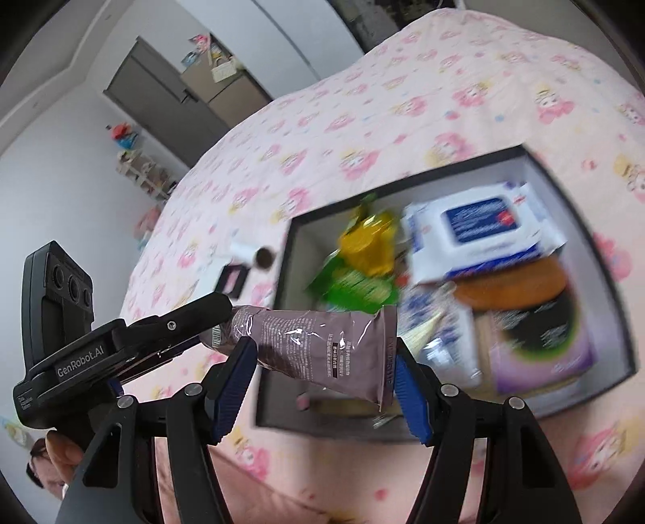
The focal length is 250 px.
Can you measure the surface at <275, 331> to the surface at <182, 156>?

They're about 311.1cm apart.

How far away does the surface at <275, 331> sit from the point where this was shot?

12.5cm from the camera.

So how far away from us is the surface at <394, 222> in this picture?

About 22.5cm.

